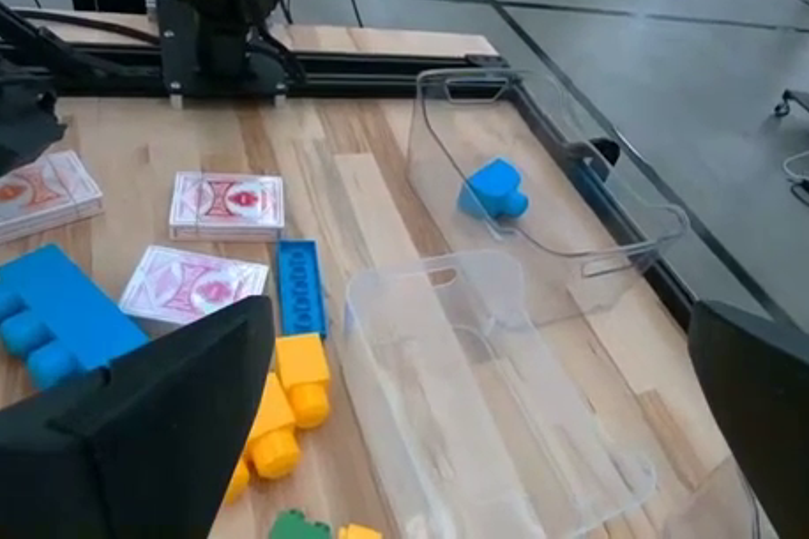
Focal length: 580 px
[INFO] Fingers up or down in cam image for the small blue toy at column 60, row 320: Down
[INFO] distance, fingertips to the blue brick at column 299, row 267: 38cm
[INFO] forward TCP travel left to the small blue toy at column 60, row 320: 22cm
